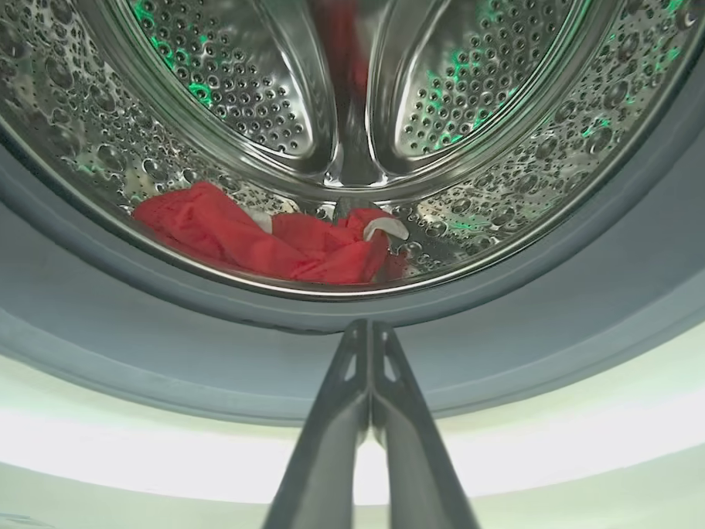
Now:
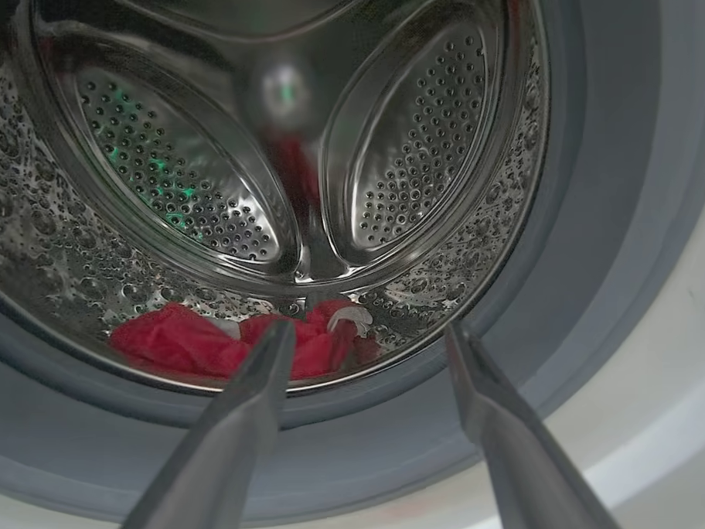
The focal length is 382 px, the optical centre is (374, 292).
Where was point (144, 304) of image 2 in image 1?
[165, 183]
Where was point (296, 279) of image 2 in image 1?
[325, 181]
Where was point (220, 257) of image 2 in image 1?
[246, 144]
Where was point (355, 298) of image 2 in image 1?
[388, 210]
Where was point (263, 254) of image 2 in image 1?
[294, 148]
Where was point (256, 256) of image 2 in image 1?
[285, 148]
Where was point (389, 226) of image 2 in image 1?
[436, 134]
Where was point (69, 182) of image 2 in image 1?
[86, 31]
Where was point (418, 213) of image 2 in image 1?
[471, 123]
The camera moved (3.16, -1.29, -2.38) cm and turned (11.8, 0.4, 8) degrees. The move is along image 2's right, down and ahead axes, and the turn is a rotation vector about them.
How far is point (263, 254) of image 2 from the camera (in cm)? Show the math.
In image 1: (294, 148)
Lens distortion: small
With the camera's turn undone = (294, 148) rotated by (-11.8, -0.4, -8) degrees = (282, 244)
Disparity in x = 282 - 263 = 19 px
Pixels from centre = 282 - 374 = -92 px
Depth = (focal length * move right - pixels from centre * move ahead) / disparity = (382 * 3.16 - (-92) * (-2.38)) / 19 = (1207.12 - 218.96) / 19 = 988.16 / 19 = 52.0 cm
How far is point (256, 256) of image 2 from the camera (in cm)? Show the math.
In image 1: (285, 148)
Lens distortion: small
With the camera's turn undone = (285, 148) rotated by (-11.8, -0.4, -8) degrees = (274, 245)
Disparity in x = 274 - 256 = 18 px
Pixels from centre = 274 - 374 = -100 px
Depth = (focal length * move right - pixels from centre * move ahead) / disparity = (382 * 3.16 - (-100) * (-2.38)) / 18 = (1207.12 - 238) / 18 = 969.12 / 18 = 53.8 cm
